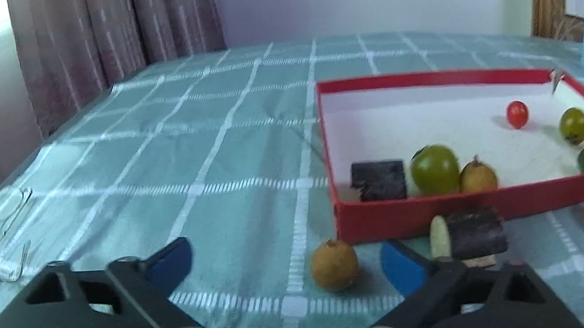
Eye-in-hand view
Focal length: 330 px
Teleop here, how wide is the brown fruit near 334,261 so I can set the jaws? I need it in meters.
I'd estimate 0.023 meters.

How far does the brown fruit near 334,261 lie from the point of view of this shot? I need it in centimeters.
It's about 15.1 centimeters away.

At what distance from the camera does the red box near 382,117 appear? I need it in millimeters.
Estimated at 300 millimeters.

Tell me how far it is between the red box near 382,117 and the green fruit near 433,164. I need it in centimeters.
Close to 12.0 centimeters.

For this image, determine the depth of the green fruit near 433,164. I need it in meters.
Roughly 0.188 meters from the viewpoint.

